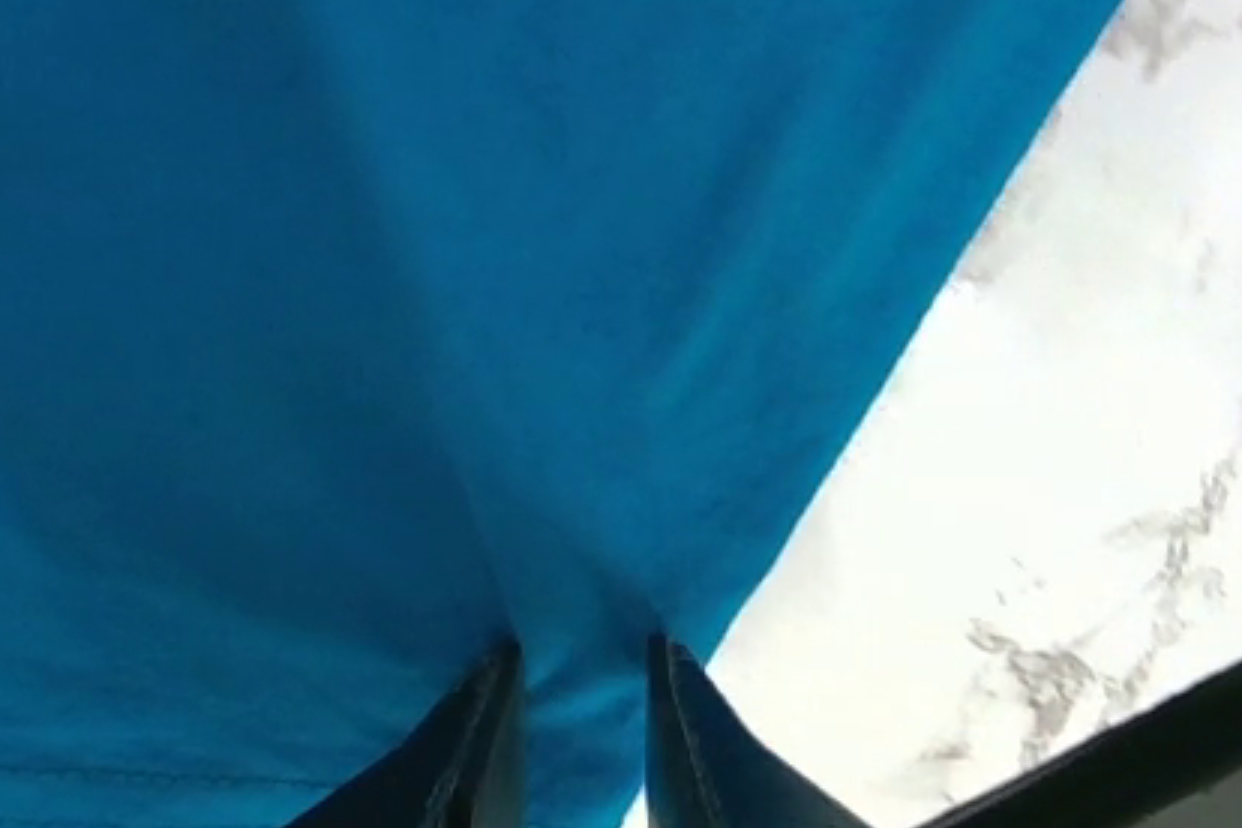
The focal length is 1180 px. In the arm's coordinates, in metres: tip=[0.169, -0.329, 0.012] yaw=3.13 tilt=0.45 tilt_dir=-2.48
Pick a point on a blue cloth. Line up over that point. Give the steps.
Blue cloth: at (229, 262)
Going straight down, the gripper lands at: (564, 654)
Offset right in the image ~ -0.033 m
Offset up in the image ~ 0.059 m
Image right, in the arm's axes = (cos(yaw), sin(yaw)) = (cos(3.13), sin(3.13)) = (-1.000, 0.012)
Image up, in the arm's axes = (-sin(yaw), cos(yaw)) = (-0.012, -1.000)
Move = offset right * image right + offset up * image up = -0.033 * (-1.000, 0.012) + 0.059 * (-0.012, -1.000) = (0.032, -0.059) m
Target = tip + move = (0.169, -0.329) + (0.032, -0.059) = (0.201, -0.388) m
Distance to move = sqrt(0.032**2 + (-0.059)**2) = 0.067 m
Already lined up (within 0.02 m)? 0.067 >= 0.02, so no
